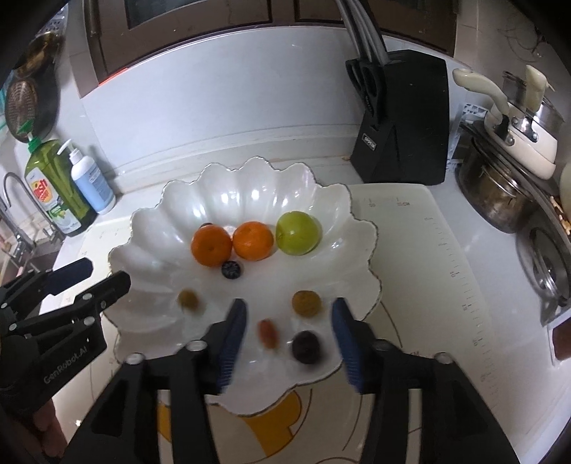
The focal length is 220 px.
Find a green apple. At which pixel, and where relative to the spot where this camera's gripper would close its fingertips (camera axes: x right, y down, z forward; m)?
(298, 233), offset (0.009, -0.049, 0.095)

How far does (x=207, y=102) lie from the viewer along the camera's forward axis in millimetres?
290

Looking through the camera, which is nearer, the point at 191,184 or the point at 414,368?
the point at 414,368

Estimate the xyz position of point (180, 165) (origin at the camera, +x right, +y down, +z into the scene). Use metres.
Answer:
(-0.206, -0.153, 0.364)

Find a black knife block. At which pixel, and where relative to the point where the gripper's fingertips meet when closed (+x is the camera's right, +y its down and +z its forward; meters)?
[403, 118], offset (0.152, -0.205, 0.098)

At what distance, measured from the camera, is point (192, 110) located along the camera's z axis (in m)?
0.296

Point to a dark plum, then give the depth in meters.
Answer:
(306,347), 0.157 meters

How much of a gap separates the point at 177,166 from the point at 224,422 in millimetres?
412

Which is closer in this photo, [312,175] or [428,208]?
[312,175]

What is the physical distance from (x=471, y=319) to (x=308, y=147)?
0.377m

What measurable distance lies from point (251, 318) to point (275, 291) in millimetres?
39

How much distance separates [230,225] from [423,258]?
0.260 metres

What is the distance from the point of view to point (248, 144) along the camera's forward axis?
1.170 ft

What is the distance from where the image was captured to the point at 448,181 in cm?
34.9

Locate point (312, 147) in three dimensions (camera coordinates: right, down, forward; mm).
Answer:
(44, -178, 373)

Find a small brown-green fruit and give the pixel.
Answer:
[188,300]

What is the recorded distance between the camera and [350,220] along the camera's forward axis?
0.215 metres

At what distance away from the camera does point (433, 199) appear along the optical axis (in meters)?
0.307

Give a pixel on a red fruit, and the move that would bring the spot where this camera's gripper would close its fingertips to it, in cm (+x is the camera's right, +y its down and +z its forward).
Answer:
[268,332], offset (-2.0, 4.3, 5.9)

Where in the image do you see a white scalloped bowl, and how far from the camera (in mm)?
(250, 186), 277 mm

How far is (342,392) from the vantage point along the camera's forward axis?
0.169 meters

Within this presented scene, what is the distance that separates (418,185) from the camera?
1.047ft
